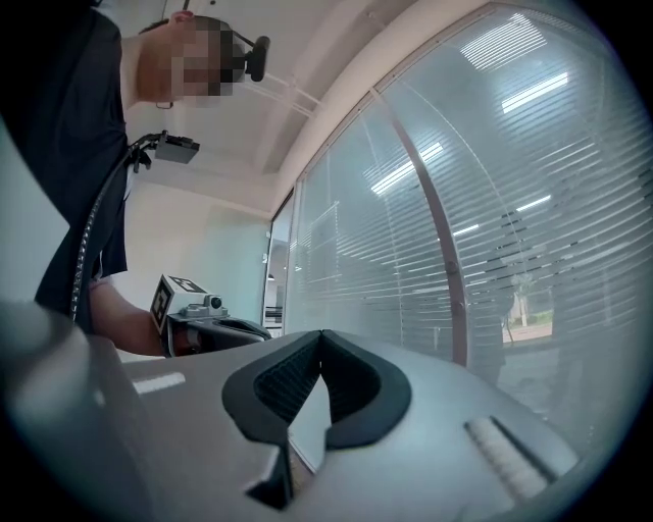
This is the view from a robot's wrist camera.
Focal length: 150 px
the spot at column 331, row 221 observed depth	866mm.
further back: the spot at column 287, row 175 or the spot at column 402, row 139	The spot at column 287, row 175.
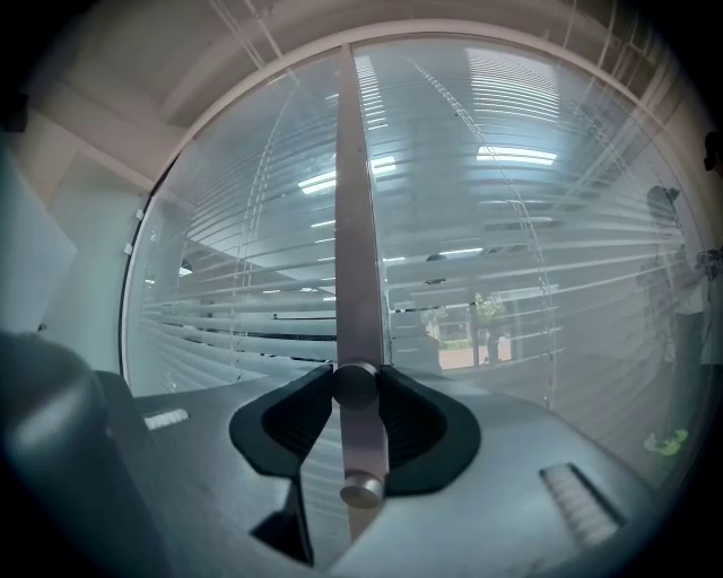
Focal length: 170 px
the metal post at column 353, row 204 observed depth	134mm.
